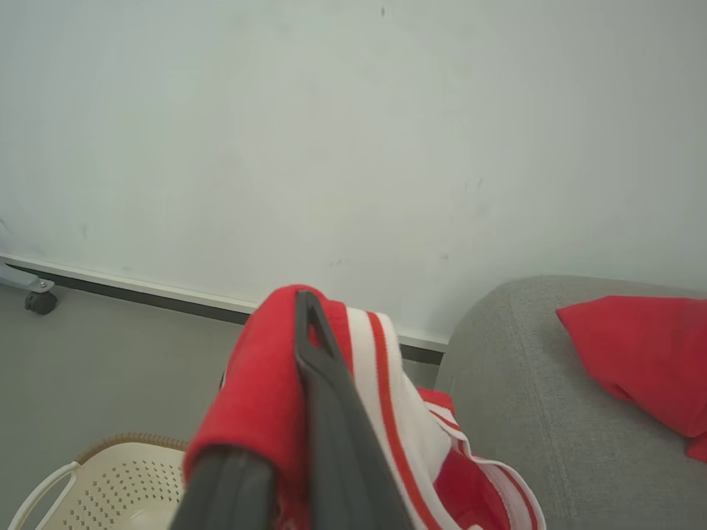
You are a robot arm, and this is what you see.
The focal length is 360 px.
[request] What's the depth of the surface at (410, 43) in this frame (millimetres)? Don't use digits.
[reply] four hundred seventy millimetres
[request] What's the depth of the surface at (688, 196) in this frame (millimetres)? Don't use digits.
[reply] five hundred one millimetres
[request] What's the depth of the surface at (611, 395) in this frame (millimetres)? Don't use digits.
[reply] two hundred ninety-seven millimetres
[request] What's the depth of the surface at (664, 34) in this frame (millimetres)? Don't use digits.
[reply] four hundred twenty-four millimetres
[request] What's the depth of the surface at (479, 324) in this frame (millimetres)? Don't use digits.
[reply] four hundred fifty millimetres
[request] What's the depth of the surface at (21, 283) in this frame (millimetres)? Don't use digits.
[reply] seven hundred nineteen millimetres
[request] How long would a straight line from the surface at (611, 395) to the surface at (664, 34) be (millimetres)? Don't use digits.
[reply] four hundred one millimetres
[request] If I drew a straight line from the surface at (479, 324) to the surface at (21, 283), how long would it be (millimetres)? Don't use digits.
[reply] nine hundred fifty-eight millimetres
